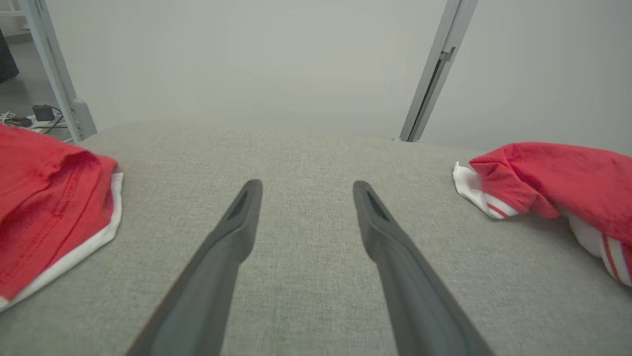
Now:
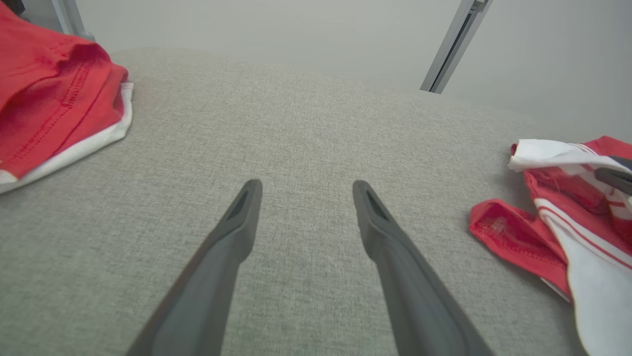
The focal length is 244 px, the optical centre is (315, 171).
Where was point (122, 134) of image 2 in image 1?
[112, 236]
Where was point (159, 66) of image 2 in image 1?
[149, 146]
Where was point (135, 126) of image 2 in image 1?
[124, 224]
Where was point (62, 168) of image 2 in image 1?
[53, 280]
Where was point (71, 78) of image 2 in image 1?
[62, 188]
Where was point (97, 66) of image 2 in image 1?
[87, 171]
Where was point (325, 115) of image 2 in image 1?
[309, 189]
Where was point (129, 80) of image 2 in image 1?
[119, 169]
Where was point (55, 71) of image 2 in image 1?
[46, 183]
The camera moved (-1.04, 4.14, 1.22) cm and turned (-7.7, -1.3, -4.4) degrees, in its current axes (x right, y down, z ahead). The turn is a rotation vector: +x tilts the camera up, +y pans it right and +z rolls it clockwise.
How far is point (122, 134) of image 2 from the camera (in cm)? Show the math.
Same point in image 1: (112, 236)
Lens distortion: small
With the camera's turn undone = (112, 236) rotated by (7.7, 1.3, 4.4) degrees = (122, 186)
Parallax in y = 186 - 134 = 52 px
Pixels from centre = 186 - 171 = 15 px
Depth = (focal length * move down - pixels from centre * move ahead) / parallax = (244 * 4.14 - 15 * 1.22) / 52 = (1010.16 - 18.3) / 52 = 991.86 / 52 = 19.1 cm
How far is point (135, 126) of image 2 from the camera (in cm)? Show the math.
Same point in image 1: (124, 224)
Lens distortion: small
With the camera's turn undone = (124, 224) rotated by (7.7, 1.3, 4.4) degrees = (134, 176)
Parallax in y = 176 - 126 = 50 px
Pixels from centre = 176 - 171 = 5 px
Depth = (focal length * move down - pixels from centre * move ahead) / parallax = (244 * 4.14 - 5 * 1.22) / 50 = (1010.16 - 6.1) / 50 = 1004.06 / 50 = 20.1 cm
